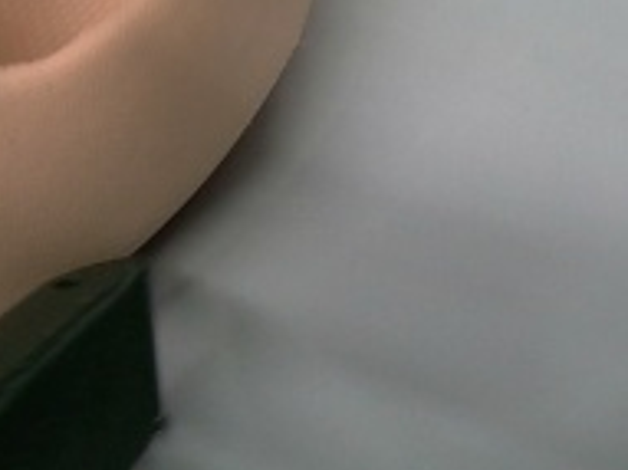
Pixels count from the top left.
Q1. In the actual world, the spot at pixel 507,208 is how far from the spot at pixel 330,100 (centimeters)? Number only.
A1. 4

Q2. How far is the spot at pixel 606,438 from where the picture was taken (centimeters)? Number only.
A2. 10

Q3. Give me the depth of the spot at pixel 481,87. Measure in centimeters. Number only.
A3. 13

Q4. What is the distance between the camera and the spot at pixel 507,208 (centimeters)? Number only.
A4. 12

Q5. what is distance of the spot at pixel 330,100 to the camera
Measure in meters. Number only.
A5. 0.13

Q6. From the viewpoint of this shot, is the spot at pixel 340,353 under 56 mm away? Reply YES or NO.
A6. NO

